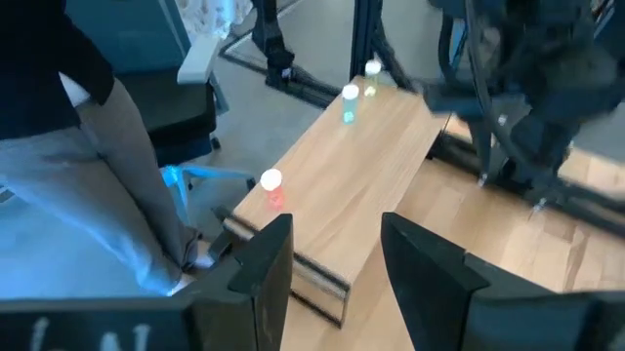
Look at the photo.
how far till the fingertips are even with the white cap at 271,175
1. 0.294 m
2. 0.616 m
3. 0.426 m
1. 0.294 m
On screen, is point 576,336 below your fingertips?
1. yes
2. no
1. yes
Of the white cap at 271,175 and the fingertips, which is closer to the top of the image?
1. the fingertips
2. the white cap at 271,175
2. the white cap at 271,175
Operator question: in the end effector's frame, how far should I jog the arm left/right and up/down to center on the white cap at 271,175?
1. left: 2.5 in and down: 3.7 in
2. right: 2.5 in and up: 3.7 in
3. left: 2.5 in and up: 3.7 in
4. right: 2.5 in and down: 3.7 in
1. left: 2.5 in and down: 3.7 in
